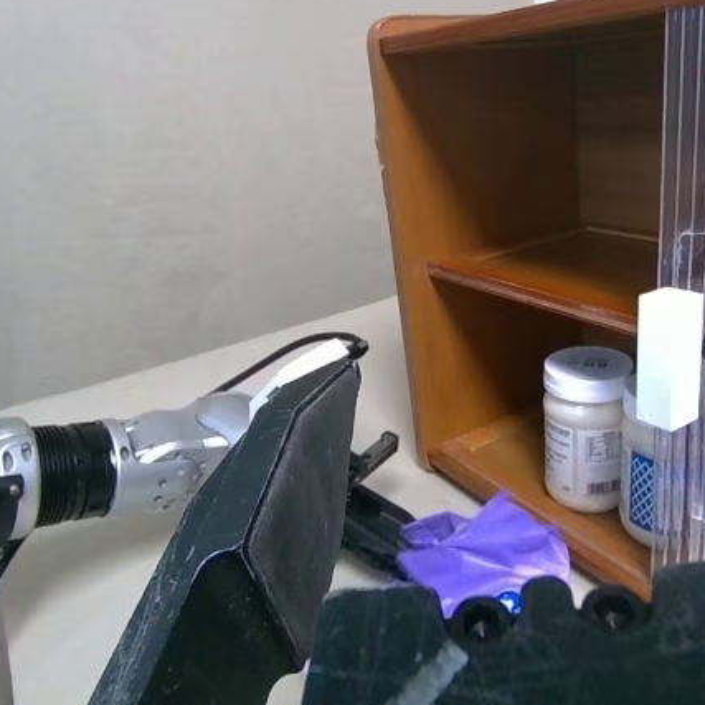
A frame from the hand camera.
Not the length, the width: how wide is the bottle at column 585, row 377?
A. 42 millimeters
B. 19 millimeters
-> A
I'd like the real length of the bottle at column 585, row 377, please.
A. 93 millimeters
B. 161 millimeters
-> A
